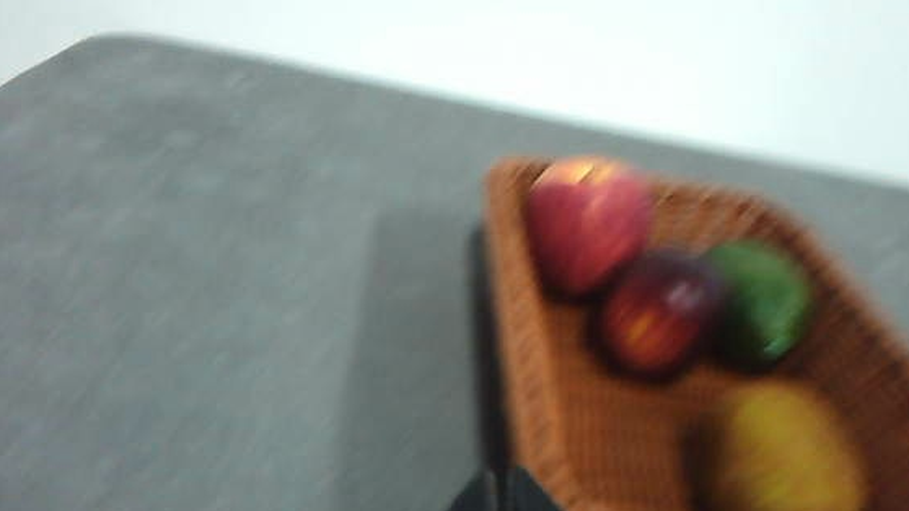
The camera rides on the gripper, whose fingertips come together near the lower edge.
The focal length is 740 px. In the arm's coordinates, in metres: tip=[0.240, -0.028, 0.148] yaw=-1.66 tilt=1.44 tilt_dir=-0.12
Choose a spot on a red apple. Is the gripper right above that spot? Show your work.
Red apple: at (590, 205)
Going straight down, the gripper lands: below the picture
Offset right in the picture ~ 0.054 m
Offset up in the picture ~ 0.266 m
Picture right, in the arm's axes = (cos(yaw), sin(yaw)) = (cos(-1.66), sin(-1.66)) = (-0.089, -0.996)
Picture up, in the arm's axes = (-sin(yaw), cos(yaw)) = (0.996, -0.089)
Move = offset right * picture right + offset up * picture up = 0.054 * (-0.089, -0.996) + 0.266 * (0.996, -0.089) = (0.260, -0.077) m
Goal = tip + move = (0.240, -0.028) + (0.260, -0.077) = (0.500, -0.105) m
Length of the move = sqrt(0.260**2 + (-0.077)**2) = 0.271 m
Lined up (within 0.02 m)? 0.271 >= 0.02, so no
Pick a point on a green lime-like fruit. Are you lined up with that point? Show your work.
Green lime-like fruit: at (768, 313)
Going straight down, the gripper lands: below the picture
Offset right in the picture ~ 0.145 m
Offset up in the picture ~ 0.228 m
Picture right, in the arm's axes = (cos(yaw), sin(yaw)) = (cos(-1.66), sin(-1.66)) = (-0.089, -0.996)
Picture up, in the arm's axes = (-sin(yaw), cos(yaw)) = (0.996, -0.089)
Move = offset right * picture right + offset up * picture up = 0.145 * (-0.089, -0.996) + 0.228 * (0.996, -0.089) = (0.214, -0.165) m
Goal = tip + move = (0.240, -0.028) + (0.214, -0.165) = (0.454, -0.193) m
Length of the move = sqrt(0.214**2 + (-0.165)**2) = 0.270 m
Lined up (within 0.02 m)? 0.270 >= 0.02, so no
